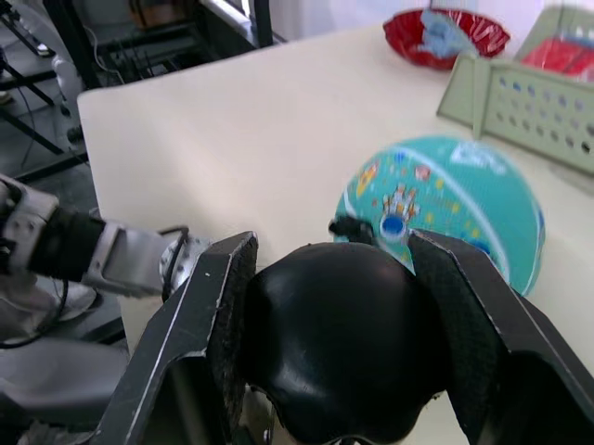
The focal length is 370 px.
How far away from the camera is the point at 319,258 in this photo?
3.38 inches

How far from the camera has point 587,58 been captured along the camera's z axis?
52.6cm

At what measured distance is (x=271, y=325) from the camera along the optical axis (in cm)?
7.5

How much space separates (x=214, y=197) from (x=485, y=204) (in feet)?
1.099

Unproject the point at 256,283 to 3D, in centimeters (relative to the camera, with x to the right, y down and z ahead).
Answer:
(-0.9, 1.5, 8.6)

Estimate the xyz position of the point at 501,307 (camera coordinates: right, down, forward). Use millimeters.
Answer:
(35, 15, 61)

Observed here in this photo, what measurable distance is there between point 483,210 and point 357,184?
3.94 inches

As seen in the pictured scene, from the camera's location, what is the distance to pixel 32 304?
1.220 ft

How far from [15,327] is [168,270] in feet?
0.681

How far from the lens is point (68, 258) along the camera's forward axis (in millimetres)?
298

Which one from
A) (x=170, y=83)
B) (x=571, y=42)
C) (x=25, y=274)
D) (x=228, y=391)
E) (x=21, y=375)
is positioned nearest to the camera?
(x=228, y=391)

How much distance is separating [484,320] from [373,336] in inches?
0.80

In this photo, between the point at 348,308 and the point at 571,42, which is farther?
the point at 571,42

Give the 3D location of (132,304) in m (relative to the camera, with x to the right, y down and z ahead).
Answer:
(-0.172, 0.088, 0.382)

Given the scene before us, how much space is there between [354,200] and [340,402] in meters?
0.248

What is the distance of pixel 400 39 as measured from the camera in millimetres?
711

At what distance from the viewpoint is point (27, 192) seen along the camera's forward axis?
287 millimetres

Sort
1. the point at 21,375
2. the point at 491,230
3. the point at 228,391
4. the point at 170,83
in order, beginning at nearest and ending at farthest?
the point at 228,391
the point at 491,230
the point at 21,375
the point at 170,83

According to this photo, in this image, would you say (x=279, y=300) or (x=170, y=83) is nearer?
(x=279, y=300)

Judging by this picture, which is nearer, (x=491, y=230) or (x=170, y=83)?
(x=491, y=230)

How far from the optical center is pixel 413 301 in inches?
3.12

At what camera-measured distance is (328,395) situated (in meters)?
0.066

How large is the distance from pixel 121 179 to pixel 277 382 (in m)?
0.529
